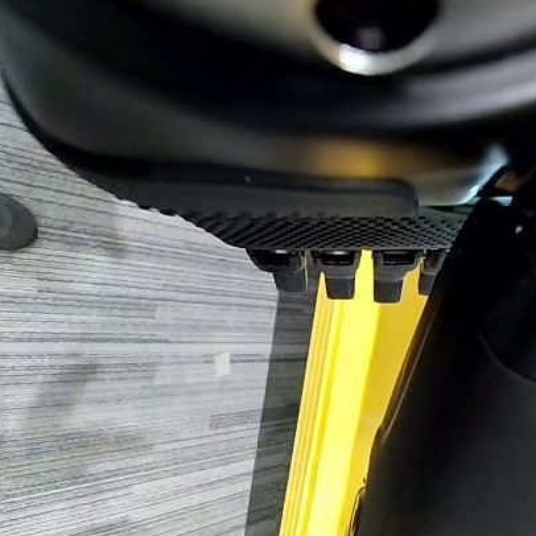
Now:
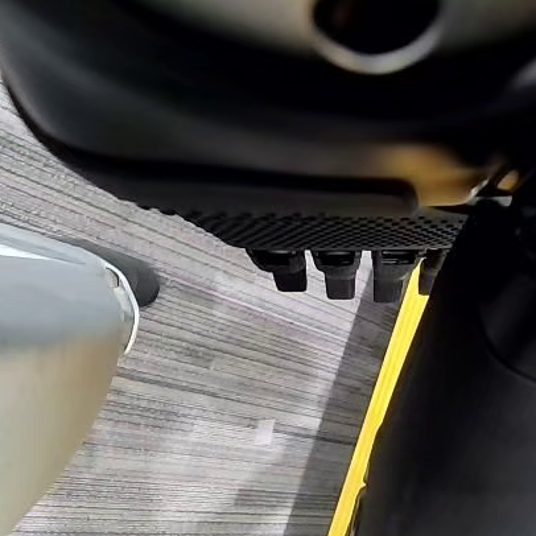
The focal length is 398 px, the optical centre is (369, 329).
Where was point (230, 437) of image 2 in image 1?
[191, 375]
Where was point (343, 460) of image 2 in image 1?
[298, 373]
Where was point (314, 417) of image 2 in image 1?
[266, 343]
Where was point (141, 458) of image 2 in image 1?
[115, 408]
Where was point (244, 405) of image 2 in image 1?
[198, 345]
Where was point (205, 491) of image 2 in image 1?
[180, 423]
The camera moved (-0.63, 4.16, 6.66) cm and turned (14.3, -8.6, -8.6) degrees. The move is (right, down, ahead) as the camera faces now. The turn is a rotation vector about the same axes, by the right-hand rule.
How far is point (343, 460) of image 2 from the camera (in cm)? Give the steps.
Match in image 1: (298, 373)
Lens distortion: small
Without the rotation = (298, 373) rotated by (-14.3, 8.6, 8.6) degrees = (343, 469)
Disparity in y = 469 - 460 = 9 px, too small to triangulate
Depth by eye ≈ 73.6 cm
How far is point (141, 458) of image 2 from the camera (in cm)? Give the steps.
Match in image 1: (115, 408)
Lens distortion: small
Without the rotation = (115, 408) rotated by (-14.3, 8.6, 8.6) degrees = (162, 471)
Disparity in x = 162 - 141 = 21 px
Pixels from centre = 162 - 369 = -207 px
Depth = (focal length * move right - pixels from centre * move ahead) / disparity = (398 * (-0.63) - (-207) * 6.66) / 21 = (-250.74 - (-1378.62)) / 21 = 1127.88 / 21 = 53.7 cm
